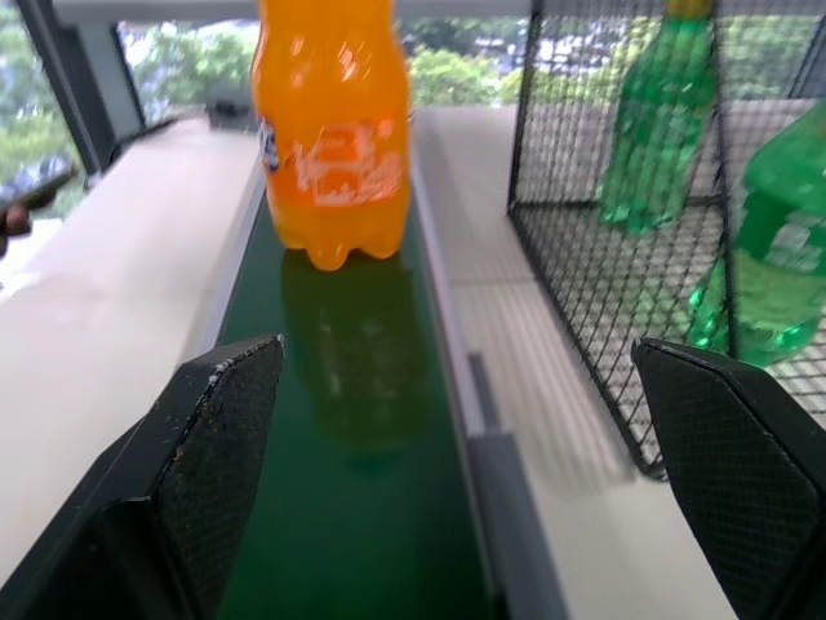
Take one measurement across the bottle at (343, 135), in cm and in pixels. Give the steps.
Physical size ~ 5.9 cm
Endpoints: (262, 135), (408, 135)
Size in pixels = 408 - 262 = 146 px
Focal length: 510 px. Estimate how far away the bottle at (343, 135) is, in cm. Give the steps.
Depth = focal length * physical size / size in pixels = 510 * 5.9 / 146 = 20.6 cm
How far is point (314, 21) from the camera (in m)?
0.18
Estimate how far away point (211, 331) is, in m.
0.19
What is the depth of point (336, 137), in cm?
19.8
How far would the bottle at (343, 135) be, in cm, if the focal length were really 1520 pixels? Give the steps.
Depth = focal length * physical size / size in pixels = 1520 * 5.9 / 146 = 61.4 cm
